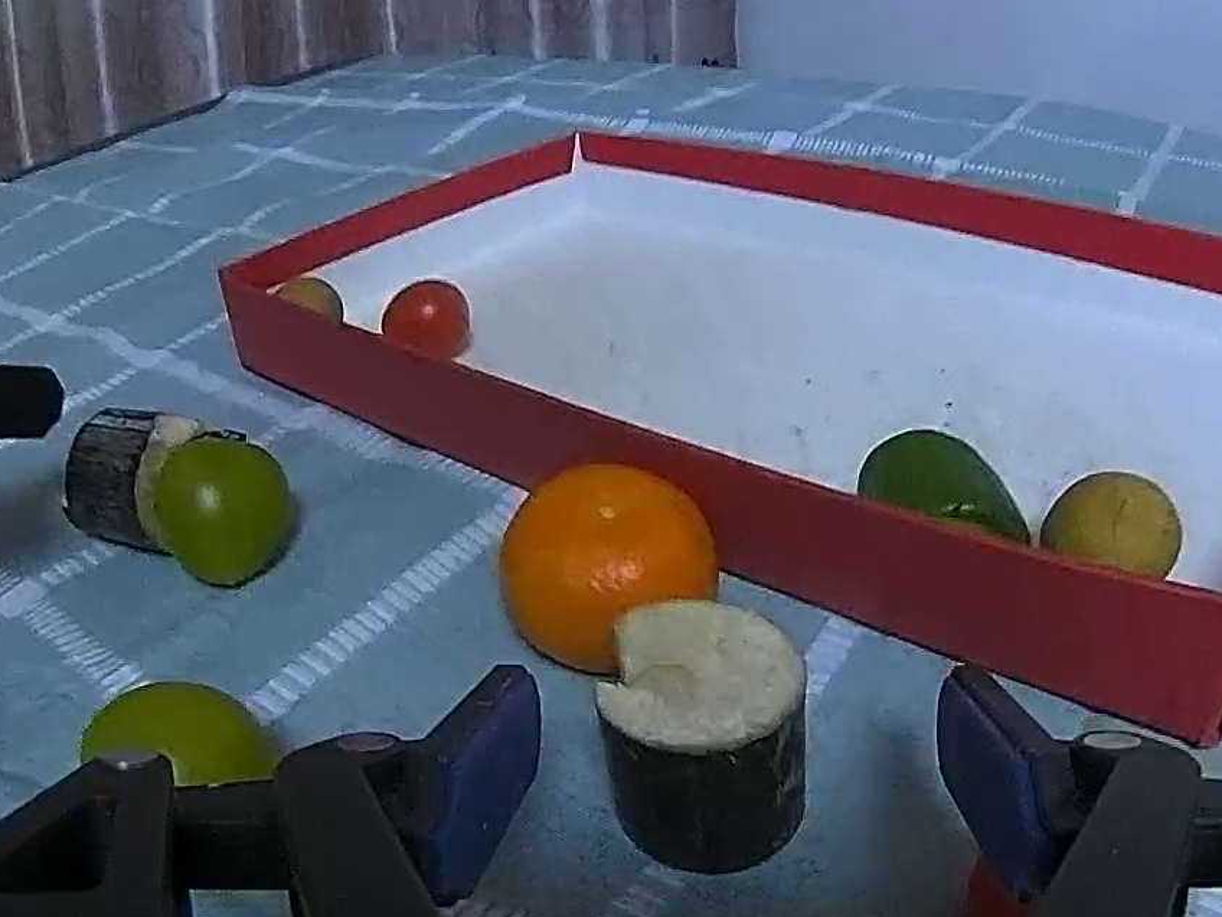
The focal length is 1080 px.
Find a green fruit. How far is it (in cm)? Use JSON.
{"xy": [940, 483], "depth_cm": 21.3}
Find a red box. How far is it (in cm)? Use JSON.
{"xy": [752, 488], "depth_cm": 21.5}
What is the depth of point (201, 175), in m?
0.552
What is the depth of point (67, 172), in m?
0.589
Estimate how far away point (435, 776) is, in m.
0.095
